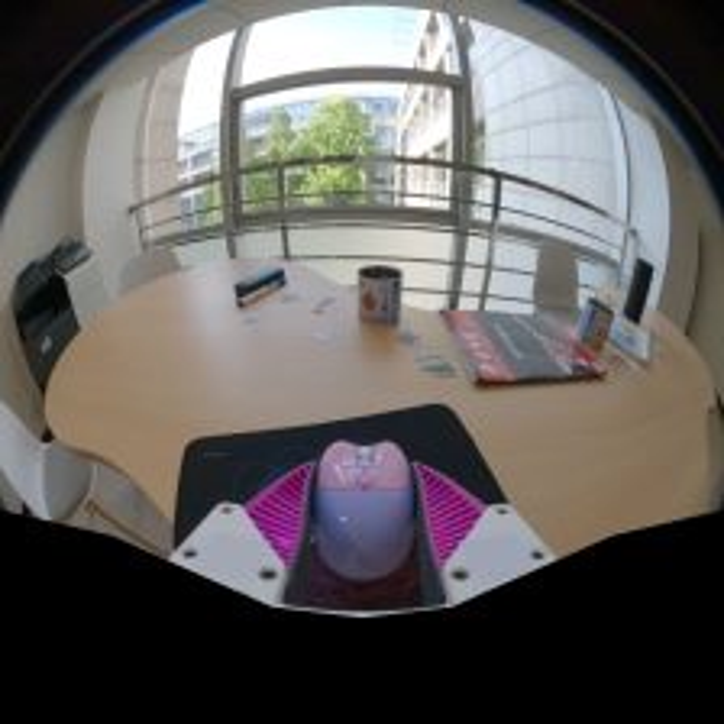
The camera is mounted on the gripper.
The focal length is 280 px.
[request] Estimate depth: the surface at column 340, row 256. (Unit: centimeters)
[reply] 170.9cm.
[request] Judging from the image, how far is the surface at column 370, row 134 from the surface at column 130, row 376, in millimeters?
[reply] 1698mm.
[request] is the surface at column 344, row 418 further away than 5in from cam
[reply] Yes.
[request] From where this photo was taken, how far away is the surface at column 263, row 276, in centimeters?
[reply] 59.0cm.
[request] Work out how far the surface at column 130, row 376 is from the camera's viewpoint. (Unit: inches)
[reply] 13.7in.
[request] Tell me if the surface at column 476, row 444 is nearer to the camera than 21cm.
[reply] No.
